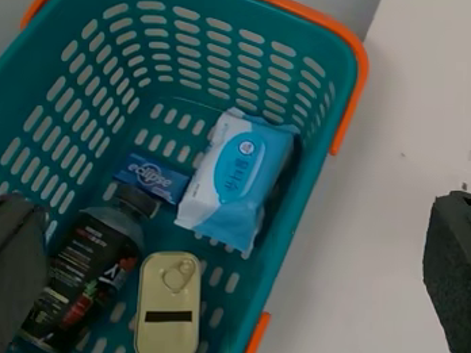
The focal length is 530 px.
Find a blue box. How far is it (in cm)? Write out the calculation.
Location: (144, 172)
Endpoints: (123, 164), (184, 191)
Size in pixels = sqrt((184 - 123)**2 + (191 - 164)**2) = 67 px
Physical size ~ 7.3 cm
Depth = focal length * physical size / size in pixels = 530 * 7.3 / 67 = 57.7 cm
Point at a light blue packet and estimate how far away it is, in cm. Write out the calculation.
Location: (247, 156)
Endpoints: (211, 237), (260, 119)
Size in pixels = sqrt((260 - 211)**2 + (237 - 119)**2) = 128 px
Physical size ~ 13.6 cm
Depth = focal length * physical size / size in pixels = 530 * 13.6 / 128 = 56.3 cm
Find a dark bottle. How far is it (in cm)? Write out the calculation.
Location: (92, 263)
Endpoints: (42, 344), (138, 190)
Size in pixels = sqrt((138 - 42)**2 + (344 - 190)**2) = 181 px
Physical size ~ 16.0 cm
Depth = focal length * physical size / size in pixels = 530 * 16.0 / 181 = 46.9 cm
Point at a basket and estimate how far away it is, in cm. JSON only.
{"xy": [138, 46], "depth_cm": 54.5}
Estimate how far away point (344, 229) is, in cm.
42.8
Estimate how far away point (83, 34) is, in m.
0.469
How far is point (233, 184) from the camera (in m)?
0.529
